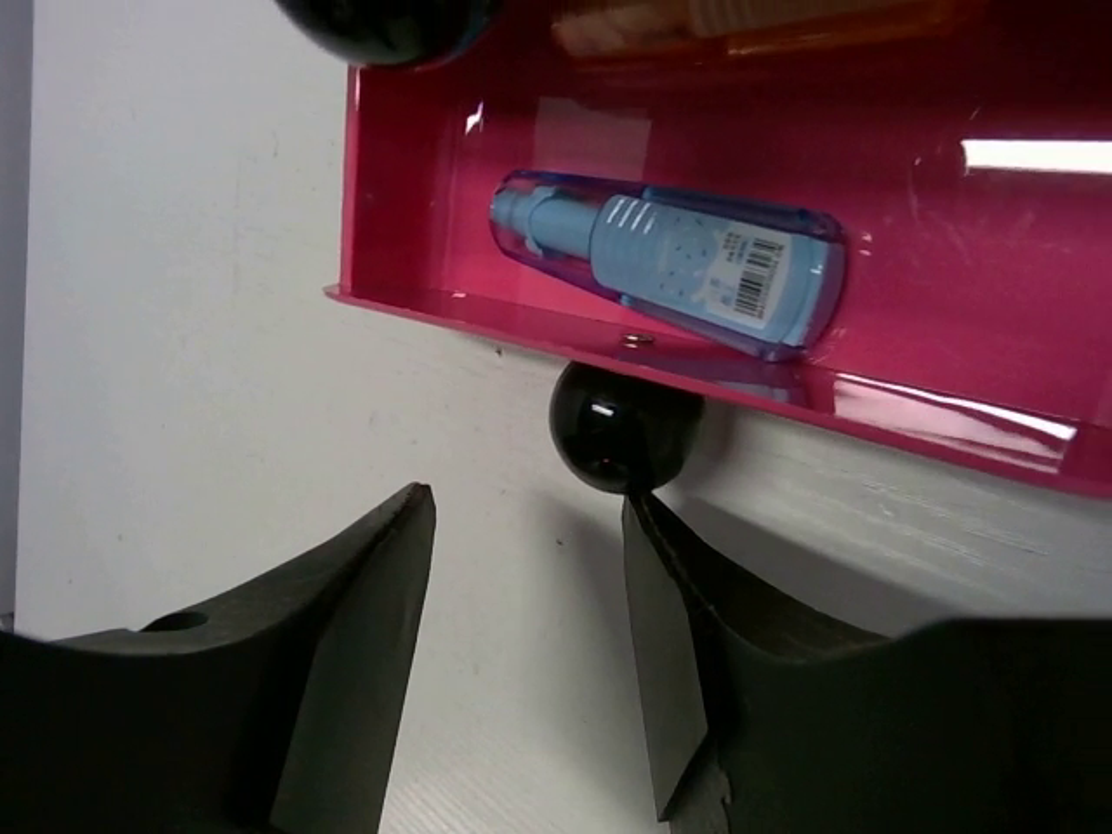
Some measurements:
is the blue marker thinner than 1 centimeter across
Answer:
no
